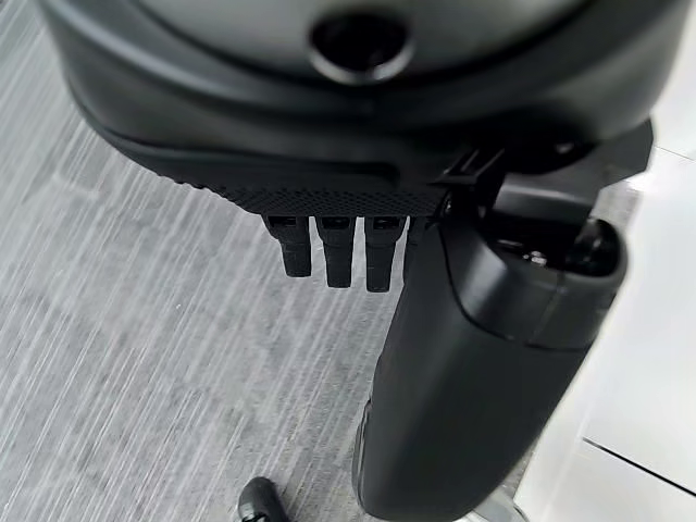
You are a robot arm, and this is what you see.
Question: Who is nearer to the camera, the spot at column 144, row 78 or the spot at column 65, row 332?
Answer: The spot at column 144, row 78.

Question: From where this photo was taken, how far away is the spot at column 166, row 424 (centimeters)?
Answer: 59.0 centimetres.

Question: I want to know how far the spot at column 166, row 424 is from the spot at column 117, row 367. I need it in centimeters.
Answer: 14.3 centimetres.

